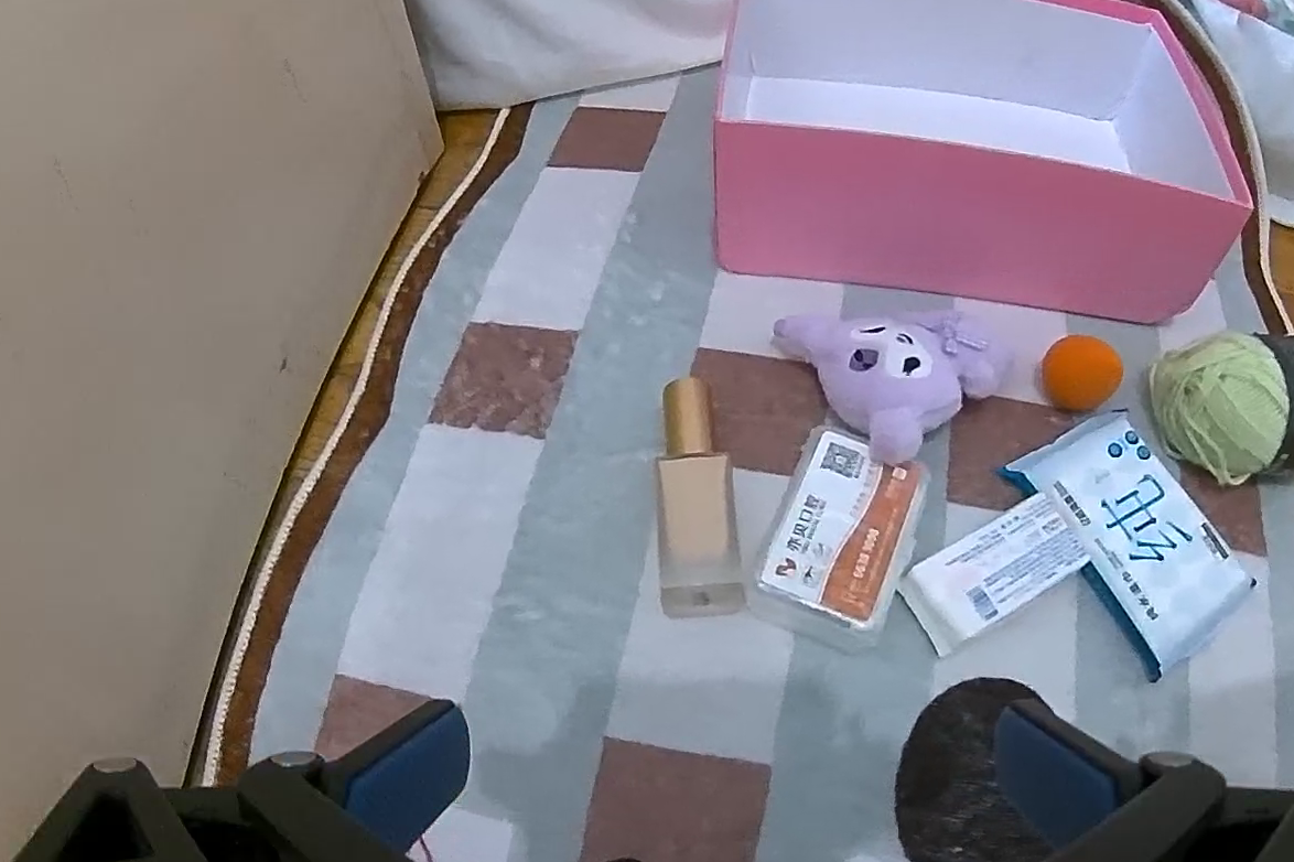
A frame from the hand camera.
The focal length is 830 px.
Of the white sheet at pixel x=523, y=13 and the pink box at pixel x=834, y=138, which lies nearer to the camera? the pink box
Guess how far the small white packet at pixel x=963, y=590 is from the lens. 33.3 centimeters
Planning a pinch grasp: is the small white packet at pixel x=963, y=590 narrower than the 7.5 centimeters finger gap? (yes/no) yes
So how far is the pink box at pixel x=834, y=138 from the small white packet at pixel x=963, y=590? 20.7 centimeters
